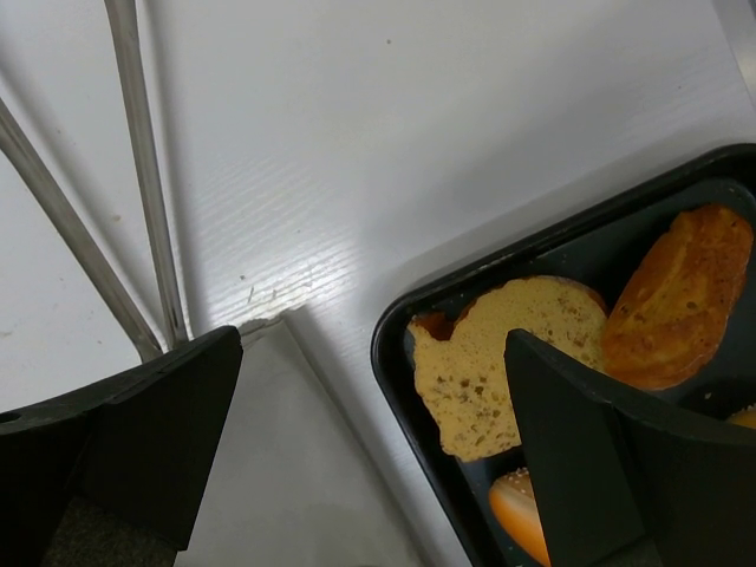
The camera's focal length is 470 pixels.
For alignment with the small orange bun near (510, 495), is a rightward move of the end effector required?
Yes.
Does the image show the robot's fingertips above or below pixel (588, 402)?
Above.
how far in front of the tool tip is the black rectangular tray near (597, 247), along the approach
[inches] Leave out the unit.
3.8
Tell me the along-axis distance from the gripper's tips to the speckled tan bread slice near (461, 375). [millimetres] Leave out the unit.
41
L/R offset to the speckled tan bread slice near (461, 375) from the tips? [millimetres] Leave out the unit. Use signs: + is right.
+45
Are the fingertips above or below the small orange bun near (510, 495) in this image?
Above.
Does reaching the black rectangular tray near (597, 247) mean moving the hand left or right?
right
